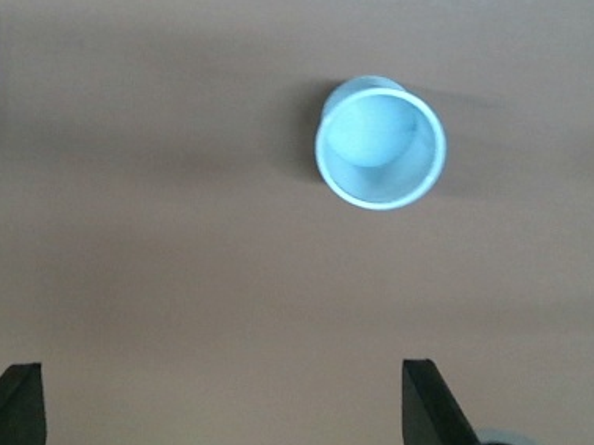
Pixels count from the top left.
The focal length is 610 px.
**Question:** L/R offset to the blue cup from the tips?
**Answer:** 4.5 in to the right or so.

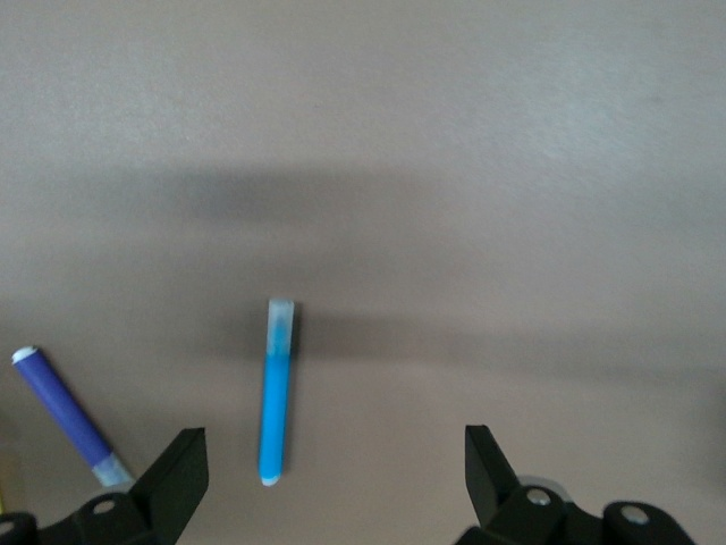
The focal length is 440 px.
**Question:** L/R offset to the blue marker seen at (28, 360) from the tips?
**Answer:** 8.7 in to the left or so.

